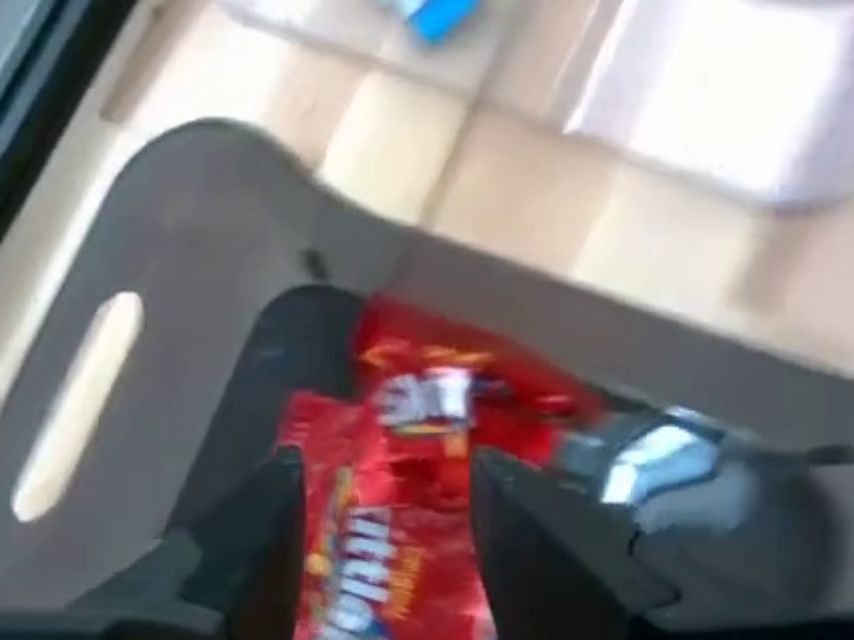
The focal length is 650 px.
Gripper-frame vertical error to the red packet seen at (375, 526), in cm?
down: 4.4 centimeters
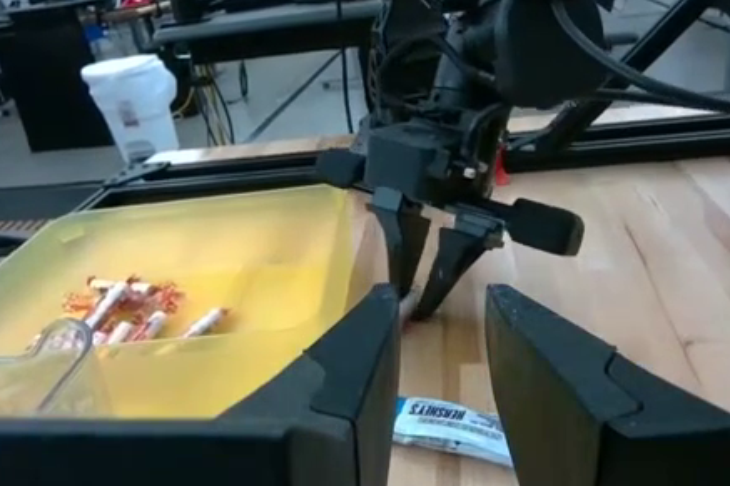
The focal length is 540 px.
Gripper-frame vertical error to the white-and-blue rectangular candy bar wrapper seen at (451, 426), in cm?
down: 14.2 centimeters
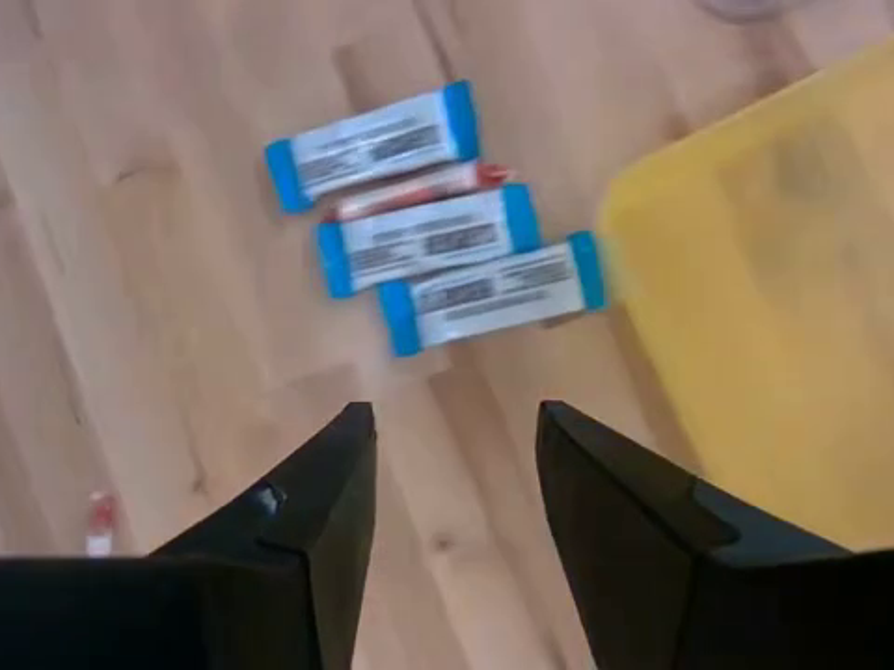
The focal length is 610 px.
Gripper-frame vertical error to the pinkish stick seen at (421, 187), in cm?
up: 2.2 centimeters
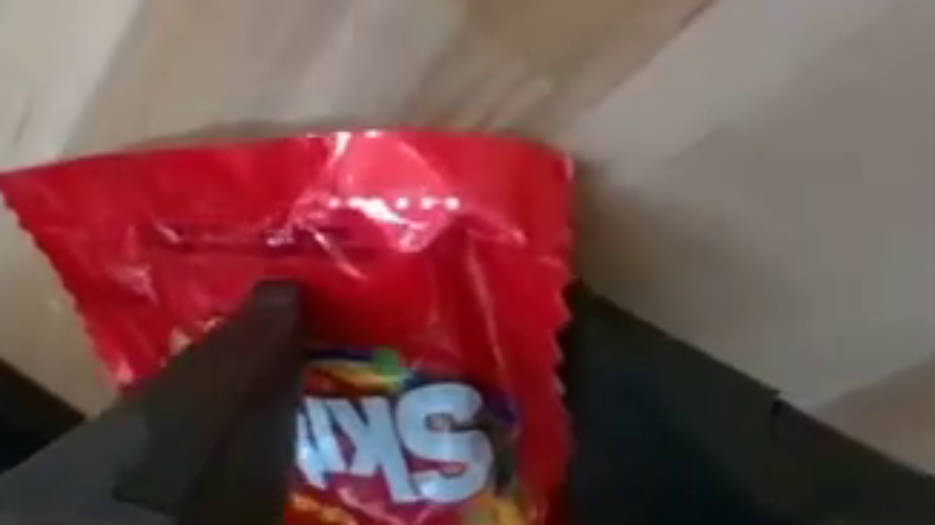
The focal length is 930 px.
Gripper-frame vertical error to the crinkly red packet seen at (345, 354), in cm?
down: 0.3 centimeters
